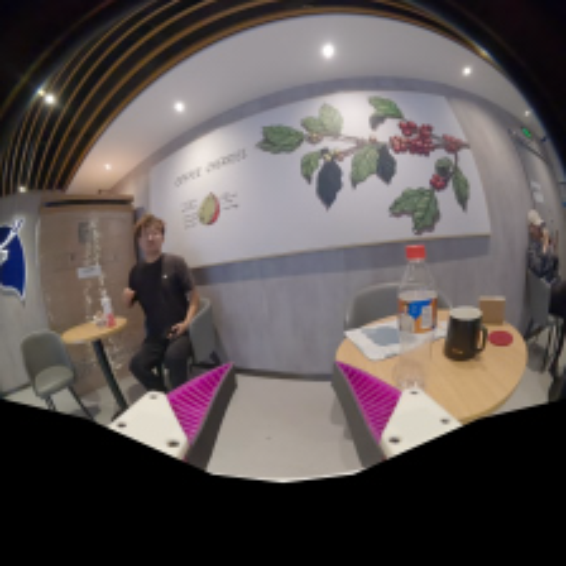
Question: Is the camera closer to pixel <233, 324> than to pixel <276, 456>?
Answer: no

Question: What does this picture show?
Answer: A gripper with two pink-ribbed fingers faces a café-like room with small round tables, grey chairs, a seated person on the left and a large plant picture on the wall.

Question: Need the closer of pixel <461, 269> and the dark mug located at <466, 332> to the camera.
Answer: the dark mug located at <466, 332>

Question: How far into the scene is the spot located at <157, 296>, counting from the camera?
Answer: 1.25 m

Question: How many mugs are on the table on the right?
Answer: One mug

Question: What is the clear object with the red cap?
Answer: It is a plastic bottle with a label around it.

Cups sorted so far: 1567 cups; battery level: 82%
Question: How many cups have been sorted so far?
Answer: 1567 cups

